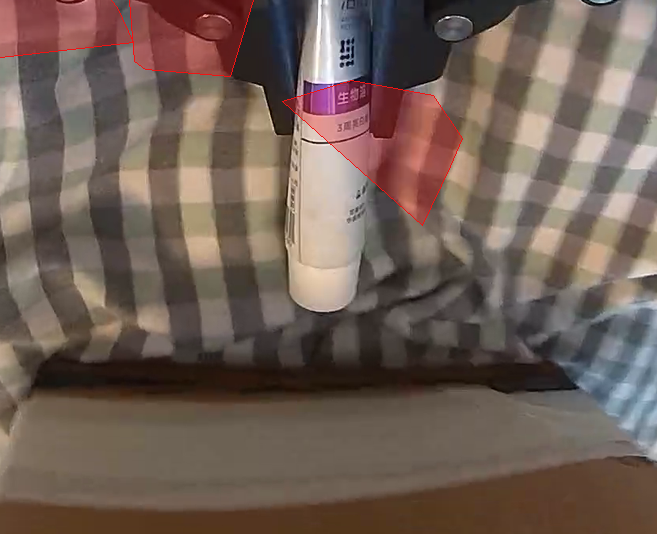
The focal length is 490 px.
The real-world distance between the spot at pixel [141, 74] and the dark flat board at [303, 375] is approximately 10.5 cm.
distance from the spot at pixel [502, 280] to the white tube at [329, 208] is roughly 8.0 cm
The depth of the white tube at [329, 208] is 11.1 cm.
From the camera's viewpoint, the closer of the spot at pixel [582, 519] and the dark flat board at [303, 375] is the spot at pixel [582, 519].
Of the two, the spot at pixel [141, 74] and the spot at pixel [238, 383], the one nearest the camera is the spot at pixel [141, 74].
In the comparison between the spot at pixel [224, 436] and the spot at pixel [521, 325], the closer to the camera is the spot at pixel [224, 436].
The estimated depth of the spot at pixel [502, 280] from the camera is 16.1 cm.
